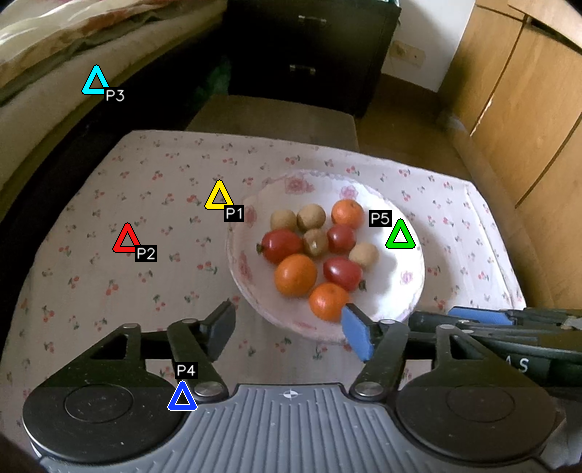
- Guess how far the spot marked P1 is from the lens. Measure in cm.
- 30cm
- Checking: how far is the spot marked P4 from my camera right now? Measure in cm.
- 6cm
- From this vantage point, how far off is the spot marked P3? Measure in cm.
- 25cm
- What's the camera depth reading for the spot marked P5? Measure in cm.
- 27cm
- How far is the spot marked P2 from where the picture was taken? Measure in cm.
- 24cm
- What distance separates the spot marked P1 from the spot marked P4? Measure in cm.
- 26cm
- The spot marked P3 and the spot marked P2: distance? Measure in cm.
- 24cm
